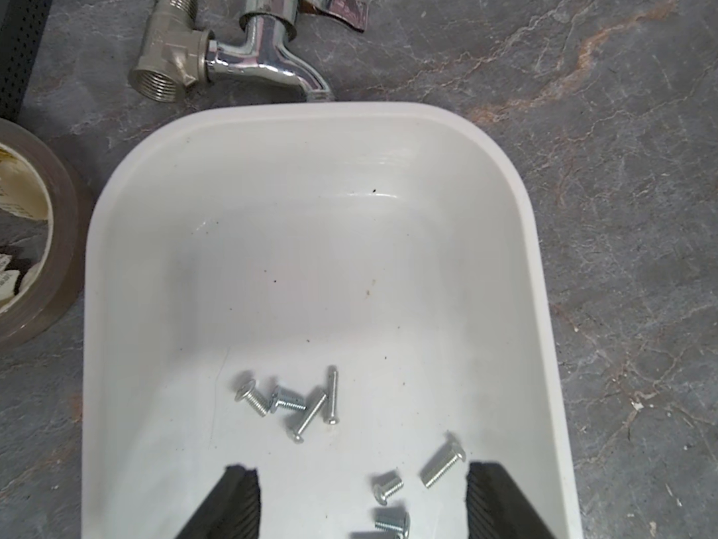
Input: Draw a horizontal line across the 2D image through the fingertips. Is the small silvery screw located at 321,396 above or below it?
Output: Above
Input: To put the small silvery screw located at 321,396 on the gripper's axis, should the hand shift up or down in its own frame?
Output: Down
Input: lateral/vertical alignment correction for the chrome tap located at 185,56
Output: 3.2 inches to the left, 2.6 inches up
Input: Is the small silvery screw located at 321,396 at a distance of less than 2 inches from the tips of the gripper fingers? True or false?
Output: False
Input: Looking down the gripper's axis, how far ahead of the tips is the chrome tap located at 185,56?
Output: 6.5 inches
